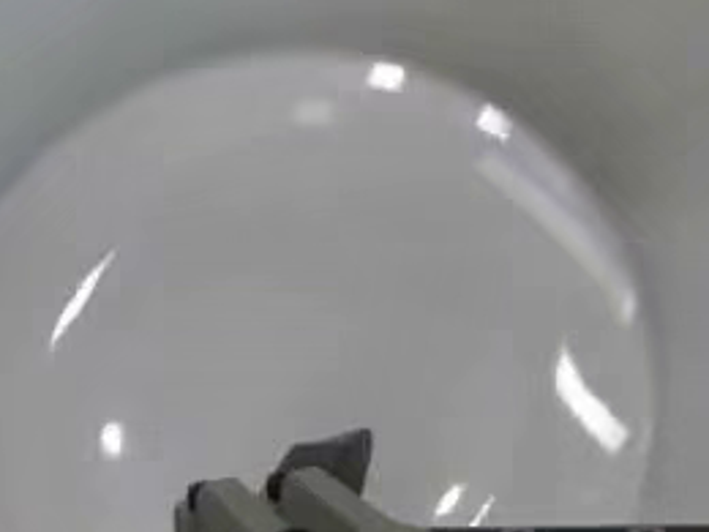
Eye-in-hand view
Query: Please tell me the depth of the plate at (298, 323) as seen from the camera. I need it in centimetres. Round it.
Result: approximately 42 centimeters
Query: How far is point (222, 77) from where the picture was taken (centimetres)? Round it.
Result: approximately 39 centimeters
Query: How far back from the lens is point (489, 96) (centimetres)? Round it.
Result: approximately 43 centimeters
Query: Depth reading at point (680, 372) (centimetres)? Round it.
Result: approximately 45 centimeters
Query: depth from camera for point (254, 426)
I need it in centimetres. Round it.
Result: approximately 42 centimeters
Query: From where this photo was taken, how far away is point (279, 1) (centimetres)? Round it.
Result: approximately 42 centimeters
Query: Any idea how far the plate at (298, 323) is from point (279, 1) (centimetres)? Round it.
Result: approximately 15 centimeters
